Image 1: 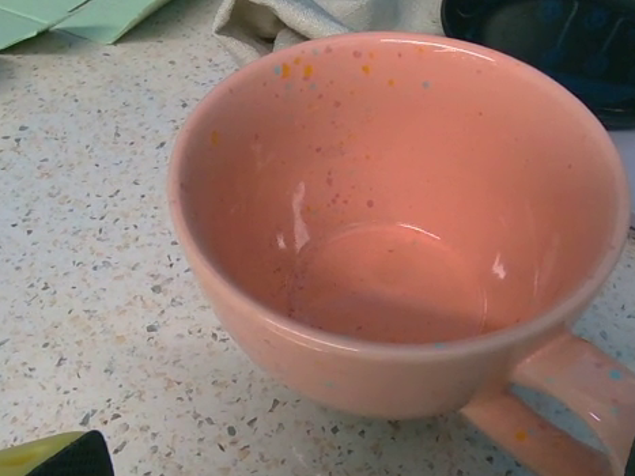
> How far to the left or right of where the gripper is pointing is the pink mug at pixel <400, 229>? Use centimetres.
right 1.3 centimeters
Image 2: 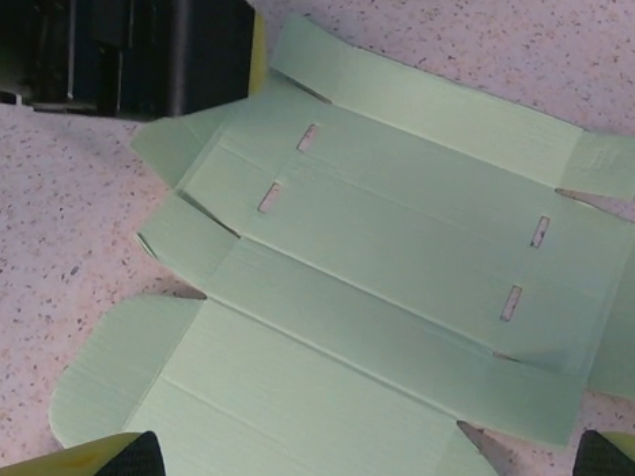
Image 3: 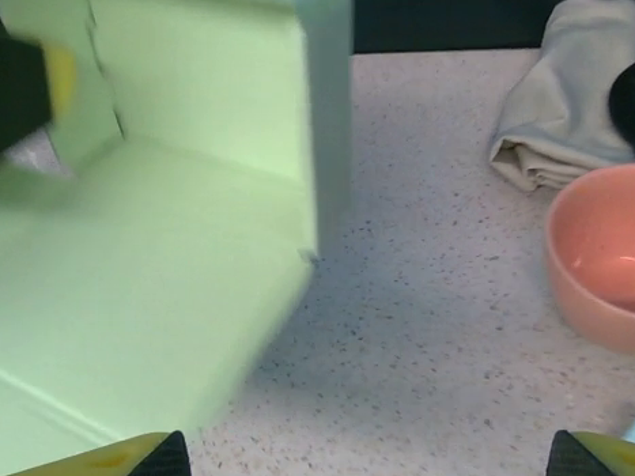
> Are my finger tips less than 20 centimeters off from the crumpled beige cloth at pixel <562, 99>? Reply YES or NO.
NO
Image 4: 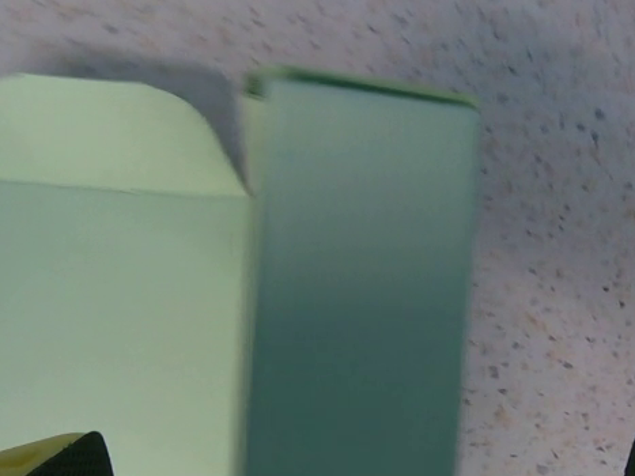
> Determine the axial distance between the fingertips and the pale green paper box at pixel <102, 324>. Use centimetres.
around 8.7 centimeters
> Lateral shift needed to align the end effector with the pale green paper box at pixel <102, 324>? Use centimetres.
left 9.2 centimeters
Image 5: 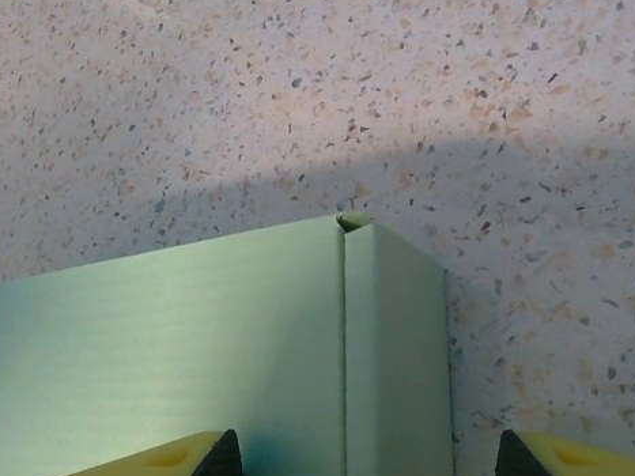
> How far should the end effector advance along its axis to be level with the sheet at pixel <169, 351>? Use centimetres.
around 2.0 centimeters
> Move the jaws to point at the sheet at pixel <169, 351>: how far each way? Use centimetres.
left 4.0 centimeters, then up 0.8 centimeters
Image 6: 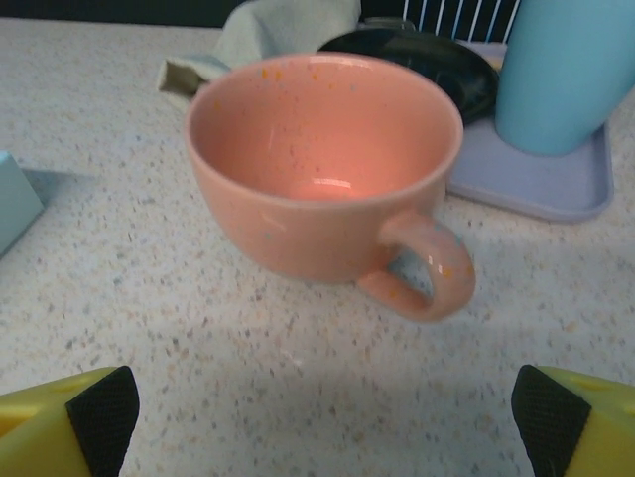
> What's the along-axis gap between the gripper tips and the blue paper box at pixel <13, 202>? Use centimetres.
around 13.0 centimeters
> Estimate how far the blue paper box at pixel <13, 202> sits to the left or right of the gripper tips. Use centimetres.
left 17.0 centimeters
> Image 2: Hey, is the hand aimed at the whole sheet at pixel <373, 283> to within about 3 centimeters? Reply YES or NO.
NO
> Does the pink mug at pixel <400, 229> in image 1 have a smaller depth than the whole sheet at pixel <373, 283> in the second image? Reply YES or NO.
YES
